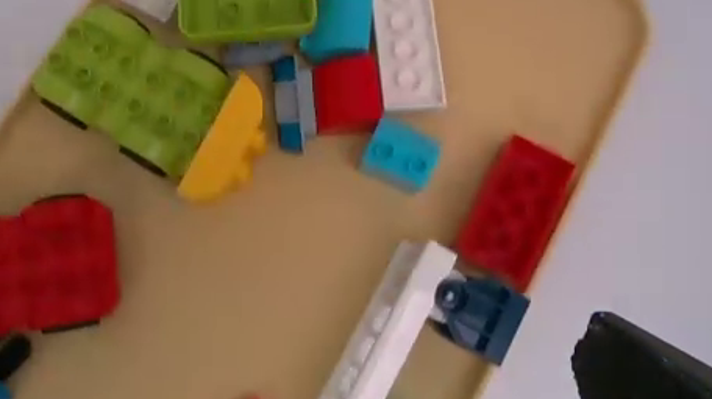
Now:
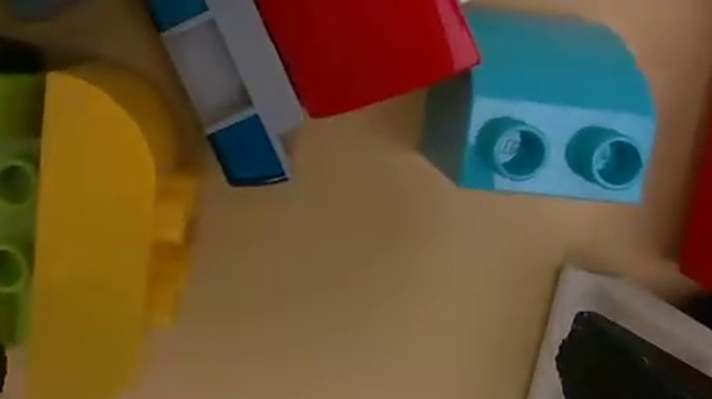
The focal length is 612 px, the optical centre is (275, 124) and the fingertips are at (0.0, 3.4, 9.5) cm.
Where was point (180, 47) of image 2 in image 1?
[280, 89]
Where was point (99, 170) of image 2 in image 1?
[244, 107]
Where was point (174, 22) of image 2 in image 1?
[281, 80]
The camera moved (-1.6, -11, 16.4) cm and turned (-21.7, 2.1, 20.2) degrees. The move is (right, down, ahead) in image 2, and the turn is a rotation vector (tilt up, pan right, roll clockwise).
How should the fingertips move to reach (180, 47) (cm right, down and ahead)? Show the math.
In image 1: (280, 89)
Lens distortion: small
With the camera's turn undone = (280, 89) rotated by (21.7, -2.1, -20.2) degrees = (200, -151)
Shift in y = -151 - 47 = -198 px
Pixels from centre = -151 - 124 = -275 px
Depth = (focal length × move down - pixels from centre × move ahead) / shift = (612 × (-11) - (-275) × 16.4) / (-198) = (-6732 - (-4510)) / (-198) = -2222 / (-198) = 11.2 cm
Right of the camera = (x - centre x) × depth / focal length = (180 - 275) × 11.2 / 612 = -1.7 cm
Down from the camera = (y - centre y) × depth / focal length = (47 - 124) × 11.2 / 612 = -1.4 cm
From the fingertips = (right, down, depth) - fingertips = (-1.7, -1.4, 11.2) - (0.0, 3.4, 9.5) = (-1.7, -4.8, 1.7) cm
Is that point where the fingertips would close? no
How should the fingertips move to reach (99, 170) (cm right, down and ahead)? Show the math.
In image 1: (244, 107)
Lens distortion: small
With the camera's turn undone = (244, 107) rotated by (21.7, -2.1, -20.2) degrees = (171, -117)
Shift in y = -117 - 170 = -287 px
Pixels from centre = -117 - 124 = -241 px
Depth = (focal length × move down - pixels from centre × move ahead) / shift = (612 × (-11) - (-241) × 16.4) / (-287) = (-6732 - (-3952.4)) / (-287) = -2779.6 / (-287) = 9.7 cm
Right of the camera = (x - centre x) × depth / focal length = (99 - 275) × 9.7 / 612 = -2.8 cm
Down from the camera = (y - centre y) × depth / focal length = (170 - 124) × 9.7 / 612 = 0.7 cm
From the fingertips = (right, down, depth) - fingertips = (-2.8, 0.7, 9.7) - (0.0, 3.4, 9.5) = (-2.8, -2.7, 0.2) cm
Is that point where the fingertips would close? no
